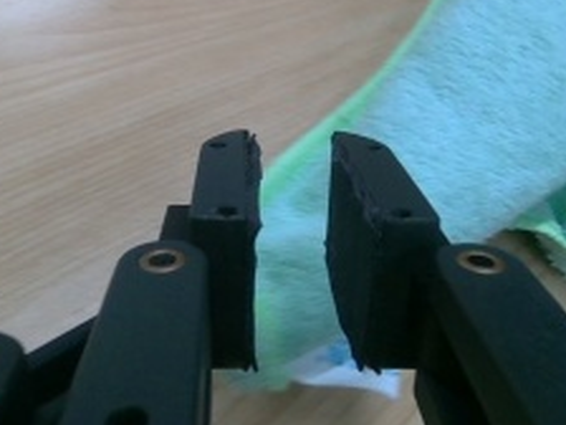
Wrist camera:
Compute the depth of pixel (539, 320) in camera coordinates.
1: 65 mm 2: 142 mm 3: 30 mm 4: 309 mm
1: 65 mm
What is the distance between the camera and pixel (443, 261)?
1: 128 mm 2: 74 mm
2: 74 mm
Compare the depth of pixel (104, 330) and pixel (168, 59); which is closer to the camera?
1: pixel (104, 330) 2: pixel (168, 59)
1: pixel (104, 330)
Estimate the distance between the camera and pixel (408, 304).
1: 36 mm 2: 378 mm 3: 173 mm 4: 80 mm
4: 80 mm
